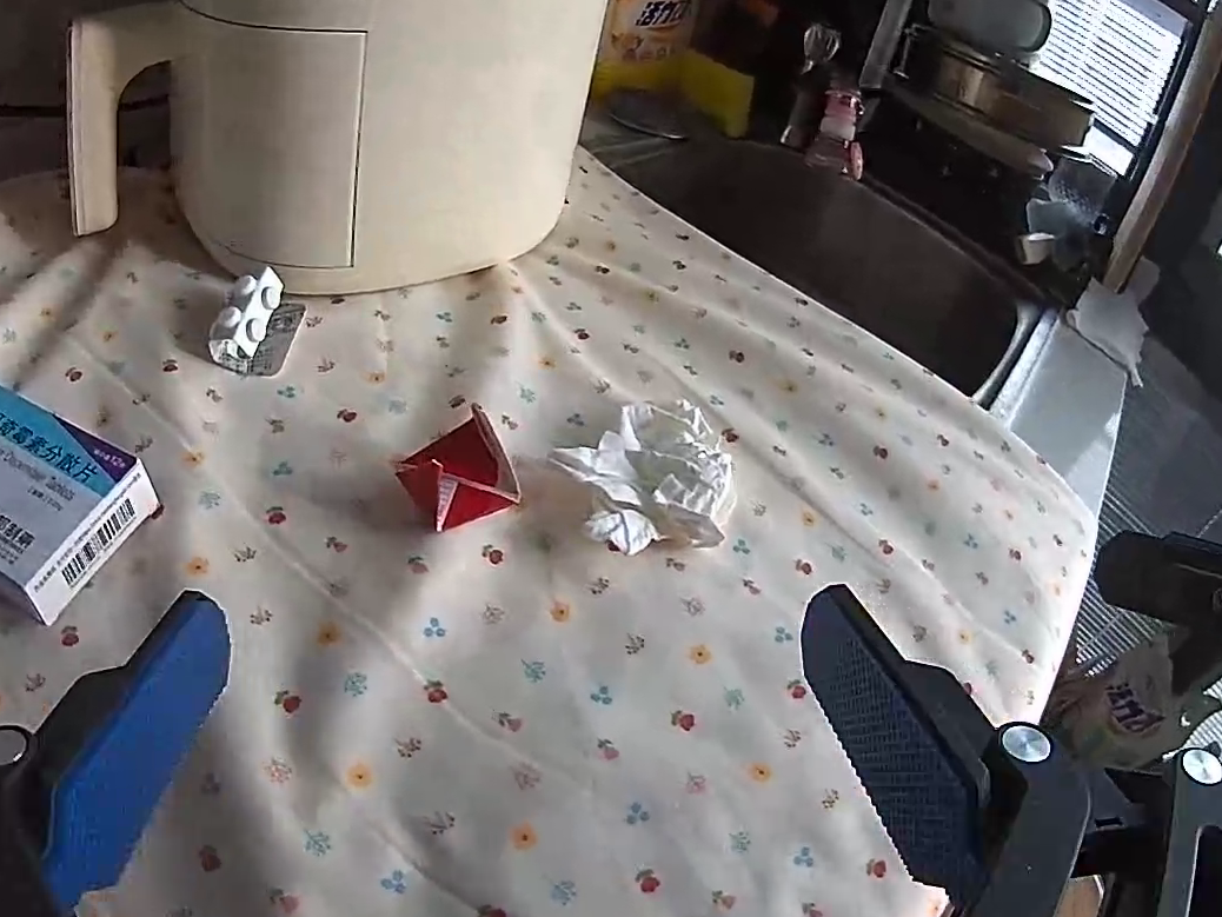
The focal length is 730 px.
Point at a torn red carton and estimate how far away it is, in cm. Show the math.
Pixel: (463, 476)
Opposite edges: (416, 502), (503, 450)
Apparent size = √((503 − 416)² + (502 − 450)²) = 101 px
Physical size ≈ 3.6 cm
Distance = focal length × physical size / apparent size = 730 × 3.6 / 101 = 26.0 cm
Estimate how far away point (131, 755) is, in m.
0.073
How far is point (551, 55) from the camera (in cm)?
30.2
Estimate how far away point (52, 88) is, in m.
0.359
